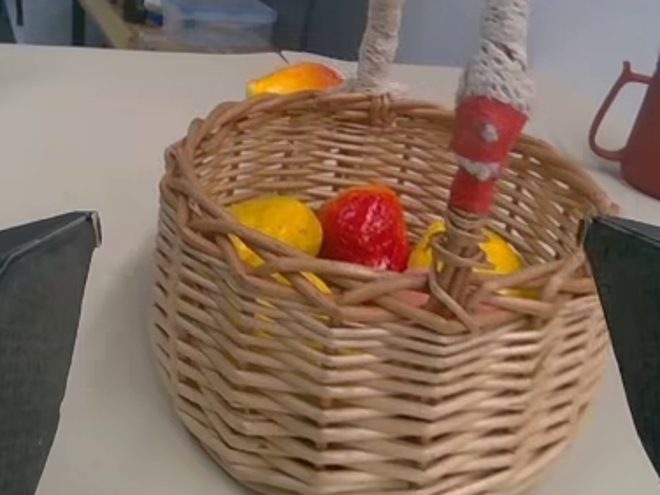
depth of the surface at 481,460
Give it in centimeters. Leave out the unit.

24.7

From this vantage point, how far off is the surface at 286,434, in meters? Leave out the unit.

0.236

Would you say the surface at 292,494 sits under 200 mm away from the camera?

no

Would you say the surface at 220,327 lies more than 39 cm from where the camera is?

no

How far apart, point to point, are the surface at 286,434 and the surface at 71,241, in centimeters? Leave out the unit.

16.3

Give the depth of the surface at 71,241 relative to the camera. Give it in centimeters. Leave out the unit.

8.7

